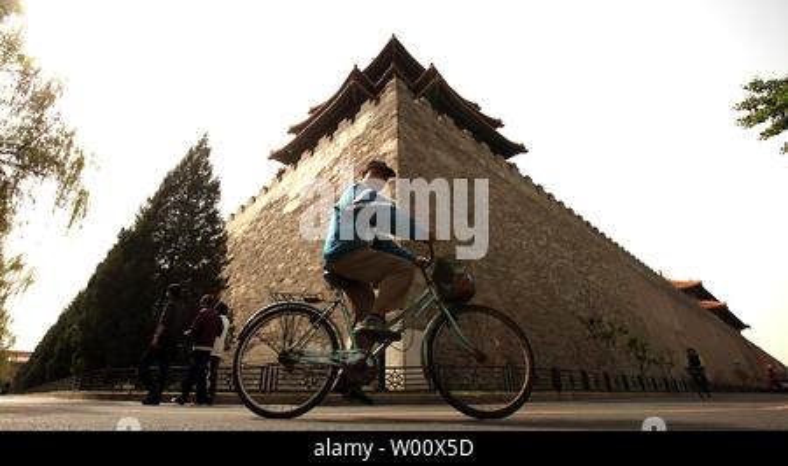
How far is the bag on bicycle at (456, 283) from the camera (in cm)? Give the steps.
Endpoints: (447, 258), (448, 303)
Physical span ≈ 29.7 cm
Apparent span = √((448 − 447)² + (303 − 258)²) = 45 px
Focal length ≈ 370 px
Distance = focal length × physical span ÷ apparent span = 370 × 29.7 ÷ 45 = 244.2 cm
